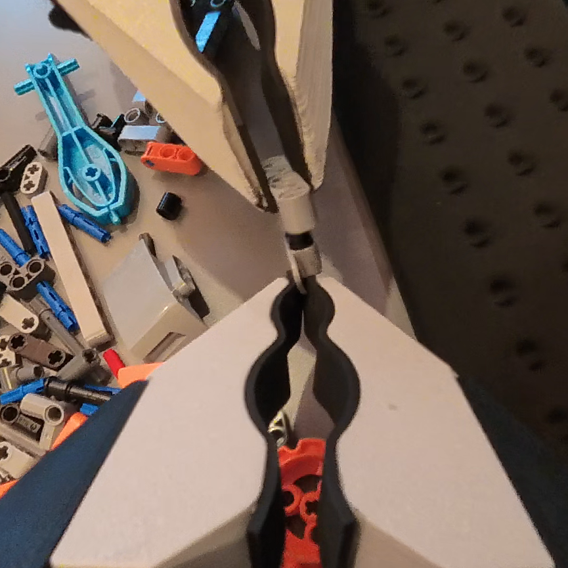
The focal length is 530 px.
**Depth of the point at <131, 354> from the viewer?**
I'd say 19.0 centimetres.

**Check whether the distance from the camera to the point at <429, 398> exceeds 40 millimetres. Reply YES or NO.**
YES.

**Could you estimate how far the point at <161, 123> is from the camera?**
Maybe 22.0 centimetres.

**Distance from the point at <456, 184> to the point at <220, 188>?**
About 9.1 centimetres, straight-line.

